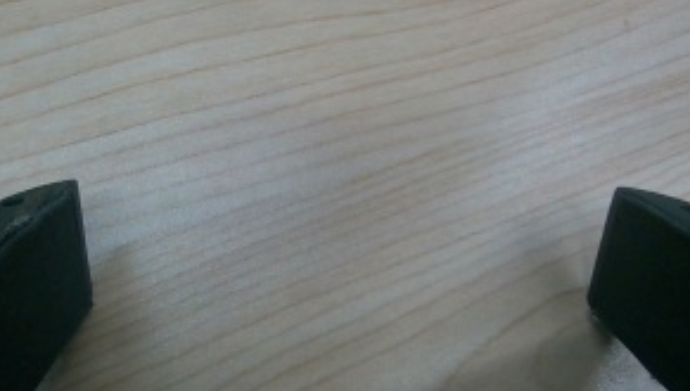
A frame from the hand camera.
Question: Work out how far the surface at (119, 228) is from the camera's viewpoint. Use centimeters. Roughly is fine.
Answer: 10 centimetres

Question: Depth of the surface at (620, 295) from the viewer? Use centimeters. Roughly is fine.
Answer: 9 centimetres

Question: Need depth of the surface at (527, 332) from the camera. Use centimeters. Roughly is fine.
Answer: 10 centimetres

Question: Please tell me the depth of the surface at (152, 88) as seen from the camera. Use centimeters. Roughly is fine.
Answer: 11 centimetres

